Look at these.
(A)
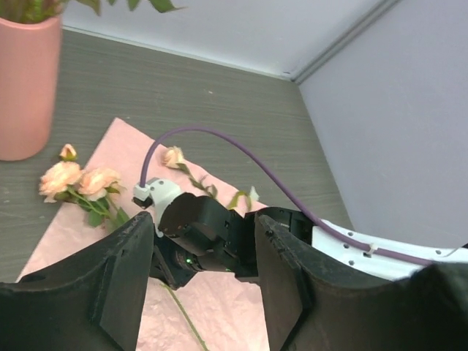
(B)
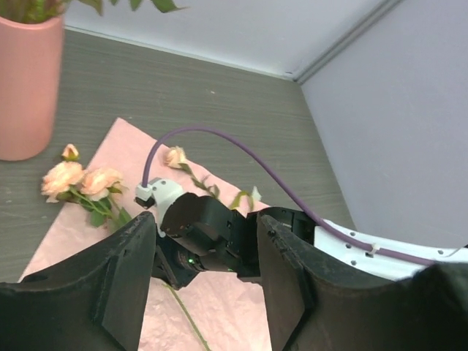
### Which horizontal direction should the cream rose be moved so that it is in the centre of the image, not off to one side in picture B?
right

